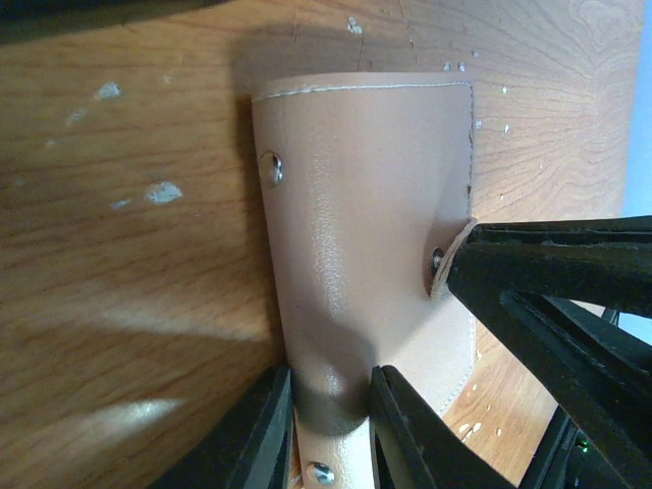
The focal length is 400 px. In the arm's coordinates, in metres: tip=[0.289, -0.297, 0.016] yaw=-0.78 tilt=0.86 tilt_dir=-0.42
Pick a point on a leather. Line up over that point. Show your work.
Leather: at (367, 224)
Where the gripper would land: (328, 391)
Error right in the picture ≈ 0.005 m
Error up in the picture ≈ 0.040 m
Picture right, in the arm's axes = (cos(yaw), sin(yaw)) = (cos(-0.78), sin(-0.78)) = (0.711, -0.703)
Picture up, in the arm's axes = (-sin(yaw), cos(yaw)) = (0.703, 0.711)
Move = error right × picture right + error up × picture up = 0.005 × (0.711, -0.703) + 0.040 × (0.703, 0.711) = (0.032, 0.025) m
Goal = tip + move = (0.289, -0.297) + (0.032, 0.025) = (0.321, -0.272) m
Distance to move = √(0.032² + 0.025²) = 0.041 m
Already lined up (within 0.02 m)? 0.041 ≥ 0.02, so no
